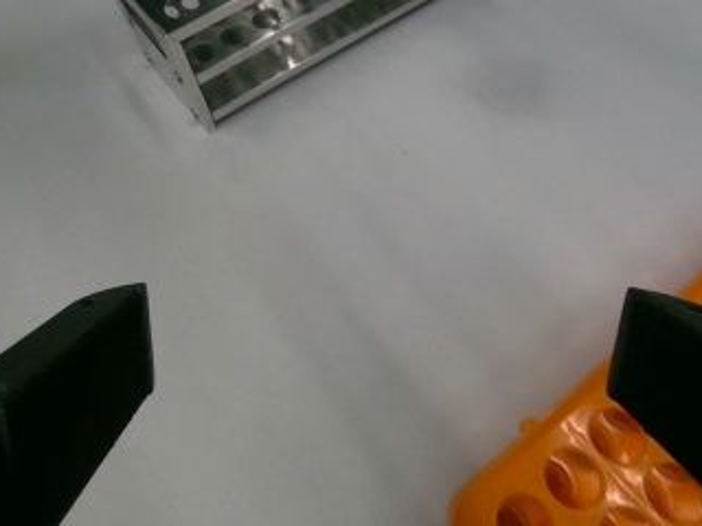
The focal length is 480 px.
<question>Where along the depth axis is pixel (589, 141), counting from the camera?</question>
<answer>28.5 cm from the camera.</answer>
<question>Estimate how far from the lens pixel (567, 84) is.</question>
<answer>It's roughly 30.7 cm from the lens.</answer>
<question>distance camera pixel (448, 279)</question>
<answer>Estimated at 24.9 cm.</answer>
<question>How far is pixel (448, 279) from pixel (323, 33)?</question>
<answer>18.6 cm</answer>
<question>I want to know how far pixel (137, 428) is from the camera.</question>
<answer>22.2 cm or so.</answer>
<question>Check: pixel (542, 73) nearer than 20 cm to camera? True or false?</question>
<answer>False.</answer>
